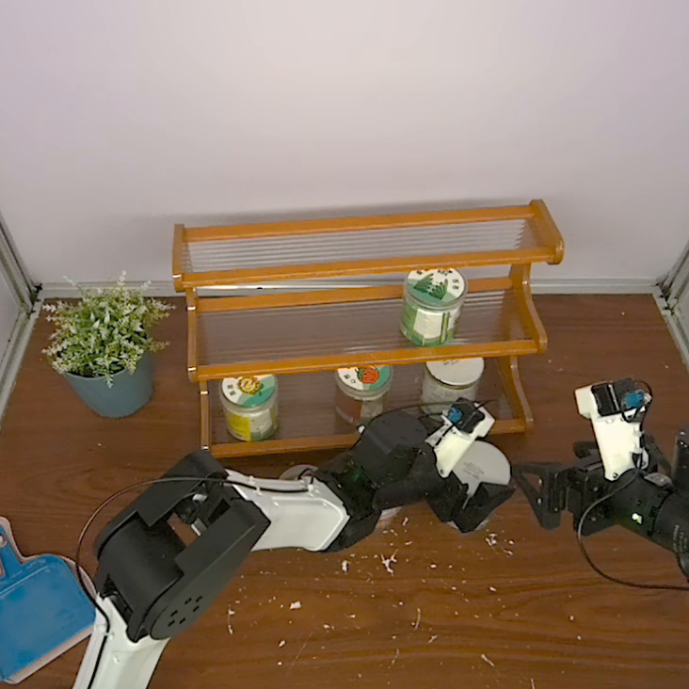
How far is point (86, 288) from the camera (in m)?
0.990
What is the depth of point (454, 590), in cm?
88.9
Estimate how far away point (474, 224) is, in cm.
92.9
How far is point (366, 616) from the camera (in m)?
0.864
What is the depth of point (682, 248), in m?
1.195
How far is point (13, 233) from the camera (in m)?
1.194
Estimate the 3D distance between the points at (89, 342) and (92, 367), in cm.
5.2
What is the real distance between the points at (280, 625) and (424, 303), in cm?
45.1
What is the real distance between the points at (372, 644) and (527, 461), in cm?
32.9
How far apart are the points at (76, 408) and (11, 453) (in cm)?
11.7
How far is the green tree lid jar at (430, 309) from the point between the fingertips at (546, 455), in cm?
25.2
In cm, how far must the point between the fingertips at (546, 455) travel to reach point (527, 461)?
6.3
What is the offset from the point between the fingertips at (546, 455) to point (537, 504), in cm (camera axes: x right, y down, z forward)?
-3.2, 3.9, -6.7
